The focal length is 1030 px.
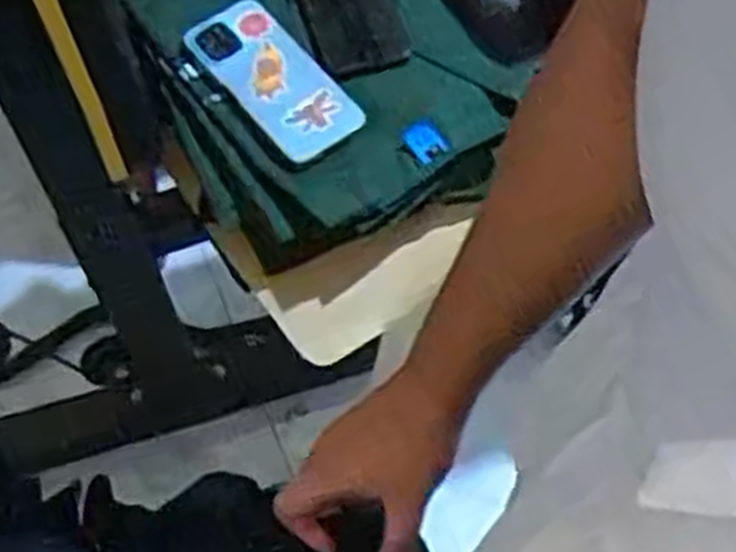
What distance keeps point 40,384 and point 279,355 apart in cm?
33.1

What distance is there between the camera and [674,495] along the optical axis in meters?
0.156

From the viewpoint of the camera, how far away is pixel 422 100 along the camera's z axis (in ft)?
2.881

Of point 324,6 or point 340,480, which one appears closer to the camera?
point 340,480

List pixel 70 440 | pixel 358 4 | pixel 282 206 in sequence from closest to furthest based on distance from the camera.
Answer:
1. pixel 282 206
2. pixel 358 4
3. pixel 70 440

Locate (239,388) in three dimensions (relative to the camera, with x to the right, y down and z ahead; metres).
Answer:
(-0.176, 0.154, 1.417)

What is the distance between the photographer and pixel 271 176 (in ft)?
2.789

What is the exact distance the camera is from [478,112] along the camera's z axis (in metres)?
0.872

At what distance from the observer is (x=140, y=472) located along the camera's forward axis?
53.03 inches

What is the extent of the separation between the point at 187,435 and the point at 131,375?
0.404 feet

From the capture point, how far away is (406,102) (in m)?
0.880

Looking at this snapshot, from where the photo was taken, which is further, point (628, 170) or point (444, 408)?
point (444, 408)

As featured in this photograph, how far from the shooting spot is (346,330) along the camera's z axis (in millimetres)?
883

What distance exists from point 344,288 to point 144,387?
55.9 centimetres

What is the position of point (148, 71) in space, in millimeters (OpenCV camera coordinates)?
(-188, -176, 885)

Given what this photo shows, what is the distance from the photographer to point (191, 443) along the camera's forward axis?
1402 millimetres

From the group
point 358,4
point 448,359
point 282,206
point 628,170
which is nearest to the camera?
point 628,170

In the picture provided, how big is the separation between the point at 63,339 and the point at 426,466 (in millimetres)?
1031

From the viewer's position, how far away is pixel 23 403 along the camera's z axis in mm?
1420

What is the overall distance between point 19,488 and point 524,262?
1009 mm

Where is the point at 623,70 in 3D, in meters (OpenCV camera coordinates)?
(0.111, -0.090, 0.448)

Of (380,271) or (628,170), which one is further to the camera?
(380,271)

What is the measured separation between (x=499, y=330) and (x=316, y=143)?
356 mm
